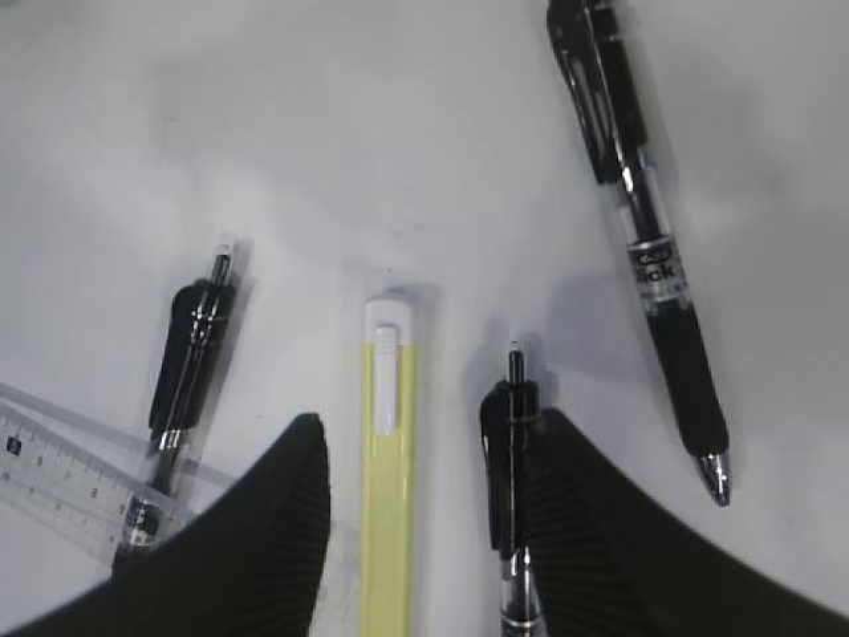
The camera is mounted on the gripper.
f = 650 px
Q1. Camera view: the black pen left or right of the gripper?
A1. Right

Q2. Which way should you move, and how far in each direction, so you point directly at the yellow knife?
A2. Left by 8mm, down by 52mm

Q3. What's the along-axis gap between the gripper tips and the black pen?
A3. 38mm

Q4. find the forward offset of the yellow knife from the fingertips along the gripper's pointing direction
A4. 42mm

